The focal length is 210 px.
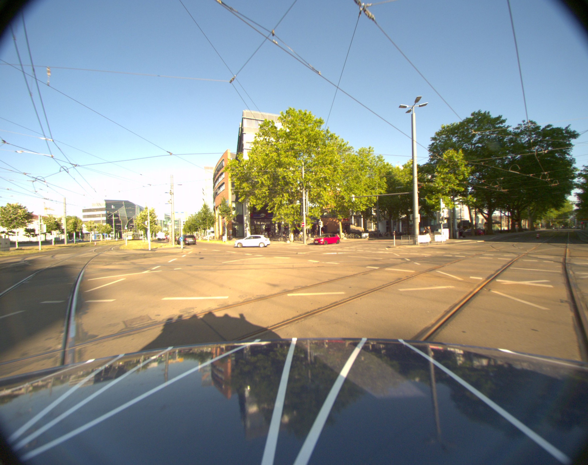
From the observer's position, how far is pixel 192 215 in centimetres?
5981

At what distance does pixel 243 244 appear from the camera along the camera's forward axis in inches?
928

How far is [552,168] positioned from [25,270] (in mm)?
57901

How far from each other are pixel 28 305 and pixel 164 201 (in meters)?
23.7

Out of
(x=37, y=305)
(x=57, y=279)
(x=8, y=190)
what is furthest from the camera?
(x=8, y=190)

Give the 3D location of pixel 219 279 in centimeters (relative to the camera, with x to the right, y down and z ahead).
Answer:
(-280, 164, 760)

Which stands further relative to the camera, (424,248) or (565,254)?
(424,248)

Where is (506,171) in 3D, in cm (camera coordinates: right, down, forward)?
(3524, -1050, 3447)

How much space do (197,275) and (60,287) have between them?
4262 millimetres

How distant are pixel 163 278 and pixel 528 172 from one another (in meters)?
50.6

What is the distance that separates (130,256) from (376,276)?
18.8 meters

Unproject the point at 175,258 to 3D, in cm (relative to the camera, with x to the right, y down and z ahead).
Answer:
(-863, 169, 1482)

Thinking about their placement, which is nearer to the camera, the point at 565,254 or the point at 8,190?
the point at 565,254

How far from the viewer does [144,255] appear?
56.9 ft

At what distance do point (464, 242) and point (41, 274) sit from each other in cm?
3475

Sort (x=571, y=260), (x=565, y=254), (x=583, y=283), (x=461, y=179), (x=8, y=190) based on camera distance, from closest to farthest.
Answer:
(x=583, y=283), (x=571, y=260), (x=565, y=254), (x=8, y=190), (x=461, y=179)

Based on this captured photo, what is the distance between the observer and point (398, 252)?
16140mm

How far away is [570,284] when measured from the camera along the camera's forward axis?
6.14 m

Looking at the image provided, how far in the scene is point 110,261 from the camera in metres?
13.8

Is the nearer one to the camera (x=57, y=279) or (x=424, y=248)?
(x=57, y=279)

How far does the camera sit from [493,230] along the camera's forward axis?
151 ft

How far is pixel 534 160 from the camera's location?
33129mm

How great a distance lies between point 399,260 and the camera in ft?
37.7
